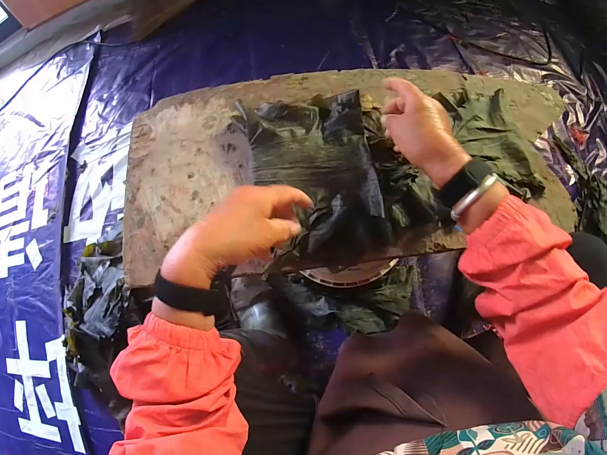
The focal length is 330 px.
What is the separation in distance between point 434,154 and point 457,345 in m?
0.260

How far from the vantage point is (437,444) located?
20.6 cm

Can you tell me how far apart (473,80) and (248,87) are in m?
0.378

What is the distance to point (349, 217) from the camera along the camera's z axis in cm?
39.7

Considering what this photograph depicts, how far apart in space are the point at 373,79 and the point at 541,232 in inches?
13.63

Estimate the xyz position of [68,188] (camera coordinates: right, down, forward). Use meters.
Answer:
(-0.791, -0.149, 0.896)

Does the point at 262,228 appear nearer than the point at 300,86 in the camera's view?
Yes

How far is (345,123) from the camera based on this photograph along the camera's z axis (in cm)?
43.1

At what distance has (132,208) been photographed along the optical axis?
0.423 m

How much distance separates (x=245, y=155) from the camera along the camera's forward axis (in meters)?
0.431

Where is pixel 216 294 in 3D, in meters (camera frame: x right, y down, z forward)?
(-0.271, 0.207, 0.984)

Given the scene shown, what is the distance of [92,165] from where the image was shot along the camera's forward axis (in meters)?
0.916

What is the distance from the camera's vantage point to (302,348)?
0.737 m

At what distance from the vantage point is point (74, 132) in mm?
944

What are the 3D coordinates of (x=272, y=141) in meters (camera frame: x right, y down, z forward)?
(-0.040, -0.110, 0.408)

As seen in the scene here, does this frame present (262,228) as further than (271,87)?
No

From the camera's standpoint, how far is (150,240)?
41.3cm

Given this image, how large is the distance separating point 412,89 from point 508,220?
0.584ft

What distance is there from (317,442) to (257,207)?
260 mm

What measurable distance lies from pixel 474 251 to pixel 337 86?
12.28 inches

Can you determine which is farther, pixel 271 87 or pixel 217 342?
pixel 271 87
